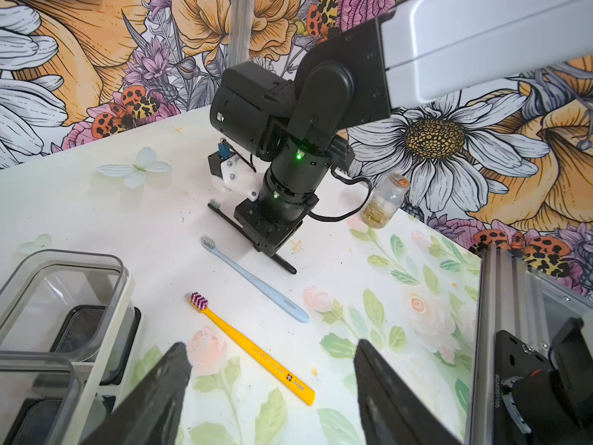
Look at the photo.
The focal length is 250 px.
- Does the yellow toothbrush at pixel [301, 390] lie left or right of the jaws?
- For the yellow toothbrush at pixel [301, 390], it's right.
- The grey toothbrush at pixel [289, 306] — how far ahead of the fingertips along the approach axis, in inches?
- Roughly 7.3 inches ahead of the tips.
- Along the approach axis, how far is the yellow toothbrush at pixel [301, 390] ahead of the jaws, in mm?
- 101 millimetres from the fingertips.
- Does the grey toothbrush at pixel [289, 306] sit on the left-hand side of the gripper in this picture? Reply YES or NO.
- NO
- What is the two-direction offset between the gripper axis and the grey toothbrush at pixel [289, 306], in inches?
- It's 0.9 inches right and 6.6 inches down.
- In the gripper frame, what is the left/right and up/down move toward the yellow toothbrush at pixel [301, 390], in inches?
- Go 1.2 inches right and 7.7 inches down.
